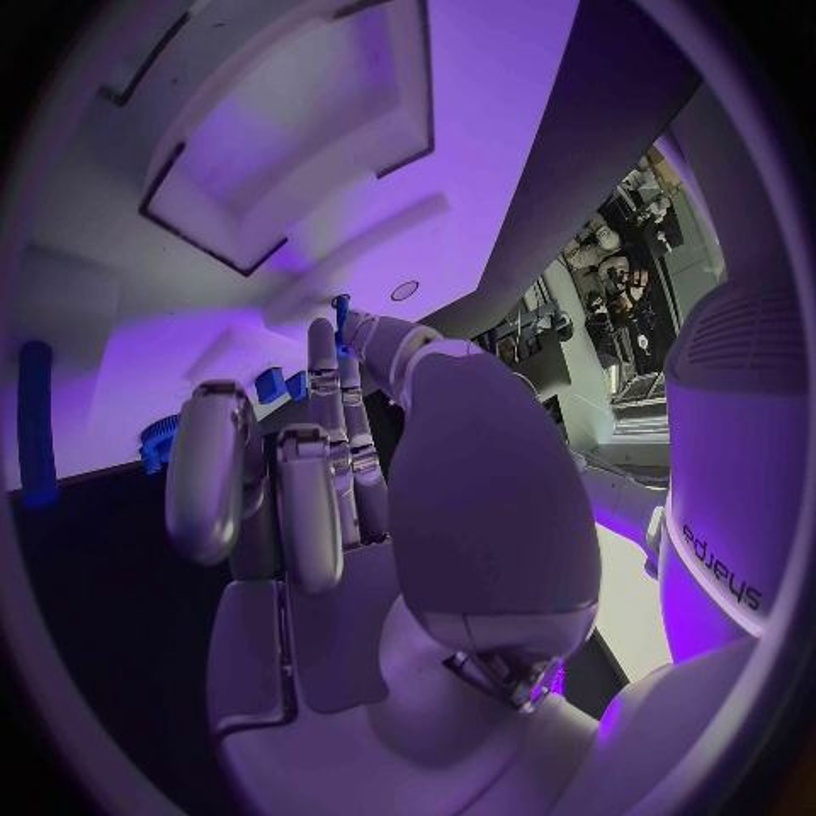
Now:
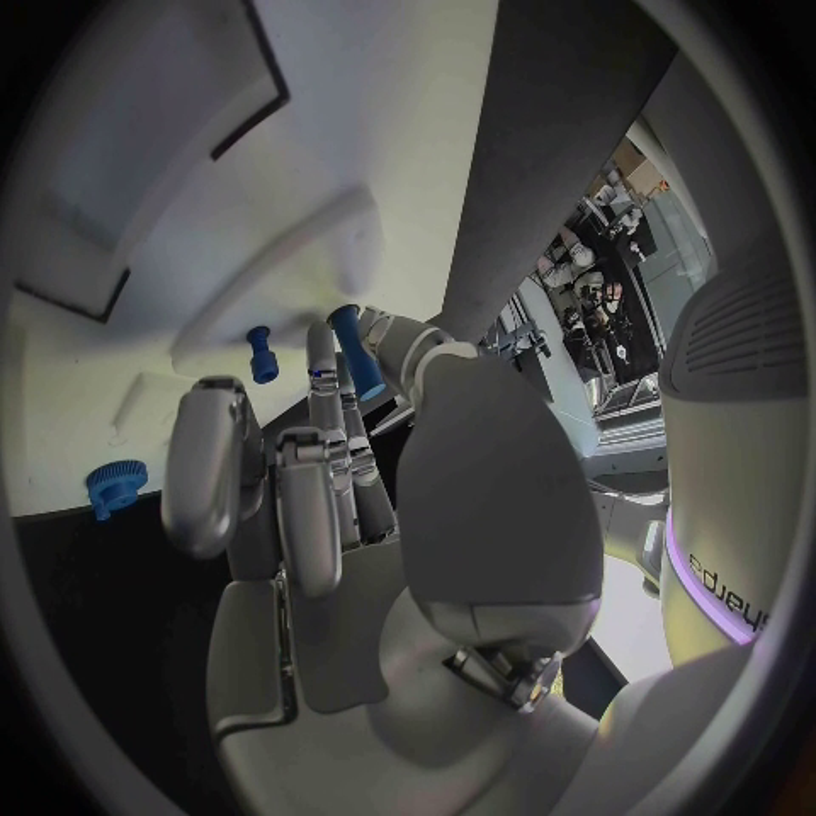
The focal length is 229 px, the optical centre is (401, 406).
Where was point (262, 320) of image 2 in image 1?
[347, 290]
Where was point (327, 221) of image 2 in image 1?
[414, 219]
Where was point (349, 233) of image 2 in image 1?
[427, 229]
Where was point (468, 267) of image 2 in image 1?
[504, 253]
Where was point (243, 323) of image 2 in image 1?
[333, 291]
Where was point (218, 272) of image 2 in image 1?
[323, 248]
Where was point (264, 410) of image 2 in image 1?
hidden
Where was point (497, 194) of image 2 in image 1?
[535, 198]
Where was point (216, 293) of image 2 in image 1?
[316, 264]
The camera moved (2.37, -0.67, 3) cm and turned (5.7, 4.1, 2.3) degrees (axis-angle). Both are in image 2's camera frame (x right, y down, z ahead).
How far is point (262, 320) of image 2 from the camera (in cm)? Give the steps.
In image 1: (347, 290)
Lens distortion: too large to triangulate
Estimated depth ≈ 9.2 cm
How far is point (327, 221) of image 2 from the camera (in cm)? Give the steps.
In image 1: (414, 219)
Lens distortion: too large to triangulate
Estimated depth ≈ 7.2 cm
